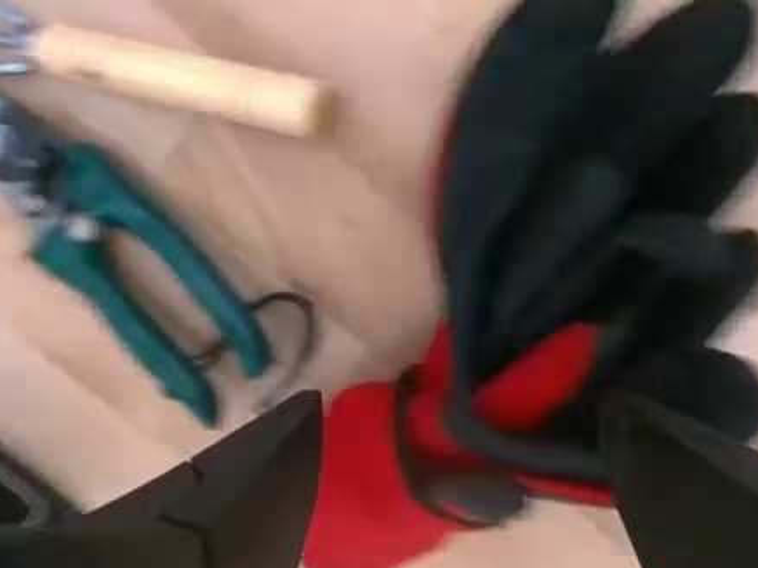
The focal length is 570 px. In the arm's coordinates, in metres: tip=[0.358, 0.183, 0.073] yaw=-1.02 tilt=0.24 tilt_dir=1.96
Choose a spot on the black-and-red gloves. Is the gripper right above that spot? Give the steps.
Black-and-red gloves: pixel (590, 261)
Going straight down, the gripper lands at: (489, 338)
Error right in the picture ~ 0.023 m
Error up in the picture ~ 0.022 m
Picture right, in the arm's axes = (cos(yaw), sin(yaw)) = (cos(-1.02), sin(-1.02)) = (0.523, -0.852)
Picture up, in the arm's axes = (-sin(yaw), cos(yaw)) = (0.852, 0.523)
Move = error right * picture right + error up * picture up = 0.023 * (0.523, -0.852) + 0.022 * (0.852, 0.523) = (0.031, -0.008) m
Target = tip + move = (0.358, 0.183) + (0.031, -0.008) = (0.389, 0.175) m
Length of the move = sqrt(0.031**2 + (-0.008)**2) = 0.032 m
Lined up (within 0.02 m)? 0.032 >= 0.02, so no
